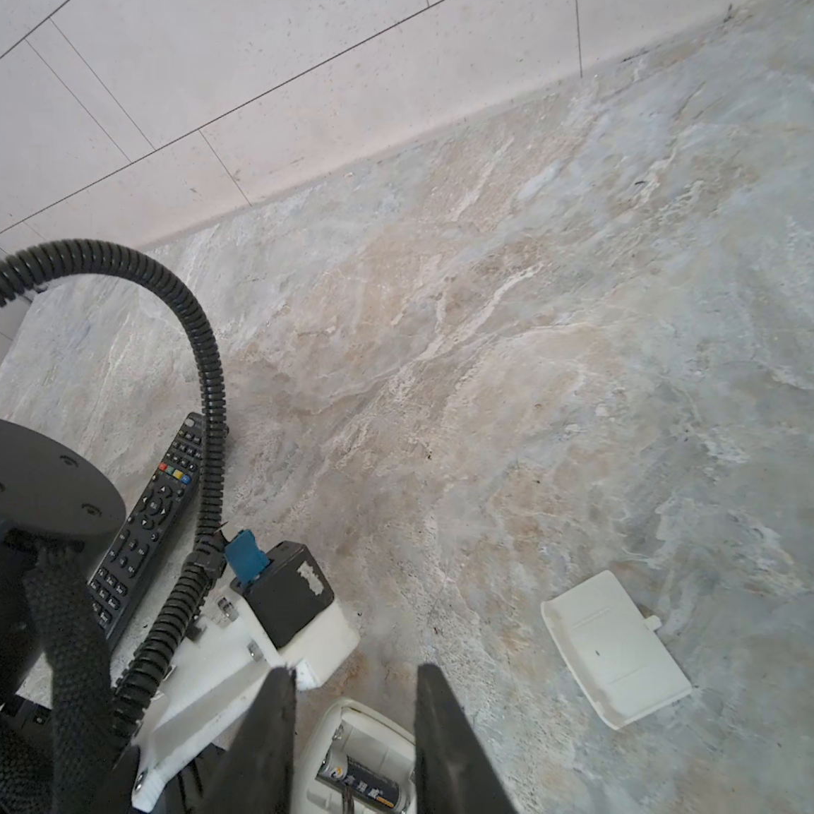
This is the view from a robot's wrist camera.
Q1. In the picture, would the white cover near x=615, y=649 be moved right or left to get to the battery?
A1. left

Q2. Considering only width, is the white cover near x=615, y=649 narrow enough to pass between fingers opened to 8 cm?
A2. yep

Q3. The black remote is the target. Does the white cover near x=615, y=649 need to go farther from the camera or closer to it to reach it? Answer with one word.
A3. farther

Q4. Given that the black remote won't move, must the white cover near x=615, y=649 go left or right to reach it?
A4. left

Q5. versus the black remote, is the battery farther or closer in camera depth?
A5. closer

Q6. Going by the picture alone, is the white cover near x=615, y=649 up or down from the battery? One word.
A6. up

